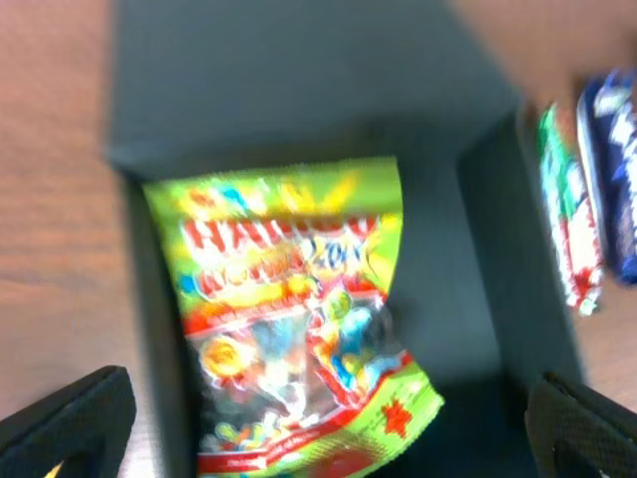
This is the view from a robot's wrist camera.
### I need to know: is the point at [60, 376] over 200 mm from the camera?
Yes

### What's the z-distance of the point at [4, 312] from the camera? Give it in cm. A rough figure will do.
Approx. 24 cm

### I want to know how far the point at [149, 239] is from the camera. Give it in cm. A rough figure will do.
Approx. 21 cm

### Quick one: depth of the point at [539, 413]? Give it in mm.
Approx. 88 mm

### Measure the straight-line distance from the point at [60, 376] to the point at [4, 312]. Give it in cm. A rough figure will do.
Approx. 5 cm

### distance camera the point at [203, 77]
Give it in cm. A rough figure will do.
Approx. 21 cm

